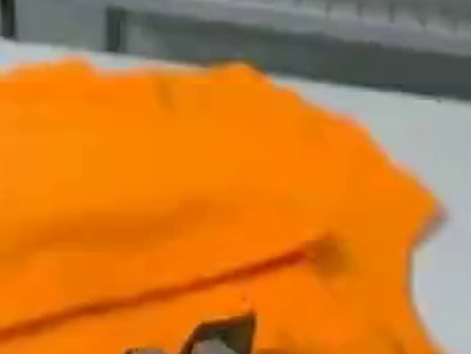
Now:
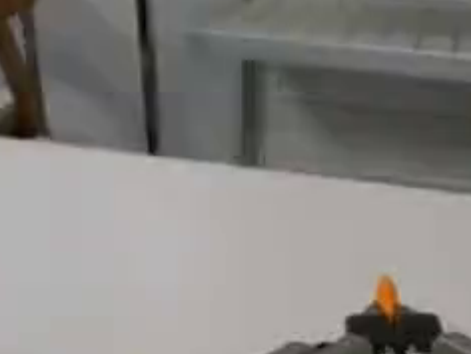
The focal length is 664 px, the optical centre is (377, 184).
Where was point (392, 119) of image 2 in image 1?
hidden
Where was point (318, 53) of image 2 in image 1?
[171, 3]
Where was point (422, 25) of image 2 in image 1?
out of view
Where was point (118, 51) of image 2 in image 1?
out of view
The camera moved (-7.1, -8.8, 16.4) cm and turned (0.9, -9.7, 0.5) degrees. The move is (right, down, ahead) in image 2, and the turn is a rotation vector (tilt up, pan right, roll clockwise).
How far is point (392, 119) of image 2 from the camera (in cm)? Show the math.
Match in image 1: hidden, so can't triangulate
Estimated depth ≈ 140.3 cm
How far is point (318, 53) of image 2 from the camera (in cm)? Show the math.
Match in image 1: (171, 3)
Lens distortion: small
Without the rotation = (171, 3) rotated by (-0.9, 9.7, -0.5) degrees = (288, 22)
Parallax in y = 22 − 53 = -31 px
Pixels from centre = 22 − 184 = -162 px
Depth = (focal length × move down − pixels from centre × move ahead) / parallax = (664 × (-8.8) − (-162) × 16.4) / (-31) = (-5843.2 − (-2656.8)) / (-31) = -3186.4 / (-31) = 102.8 cm
